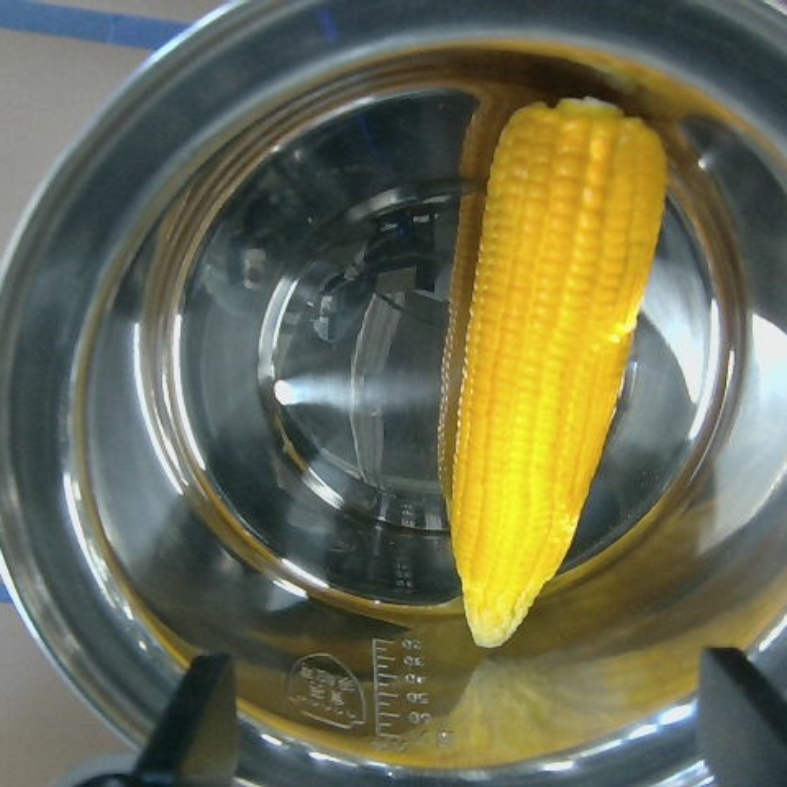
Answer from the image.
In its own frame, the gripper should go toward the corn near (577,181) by 3.2 cm to the right and 10.8 cm up.
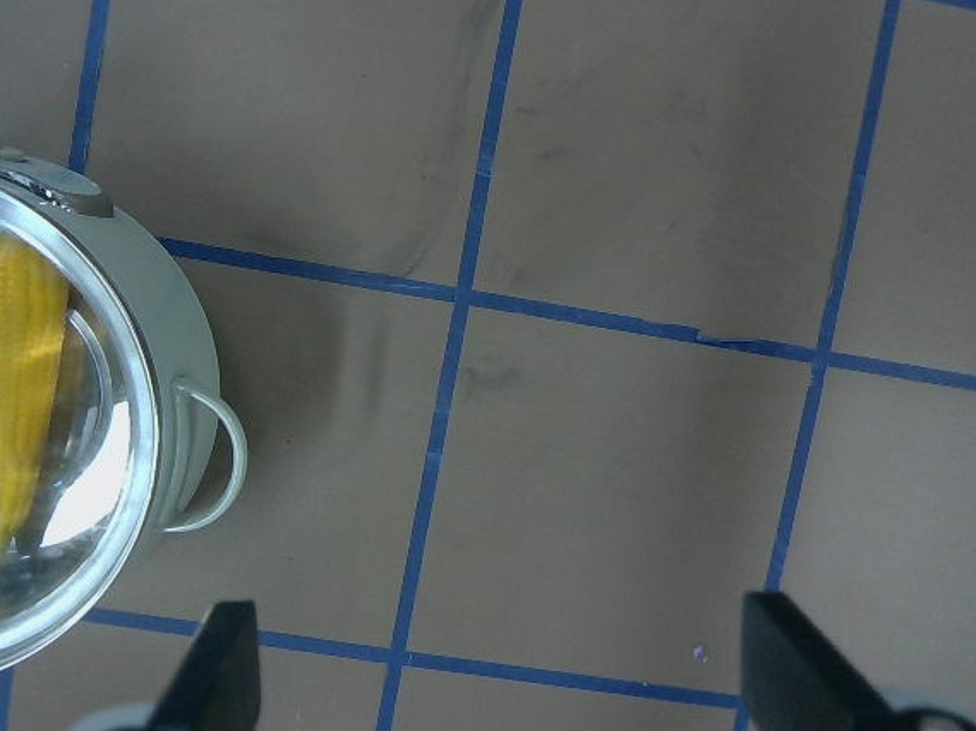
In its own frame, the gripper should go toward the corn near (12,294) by 22.1 cm to the left and 4.9 cm up.
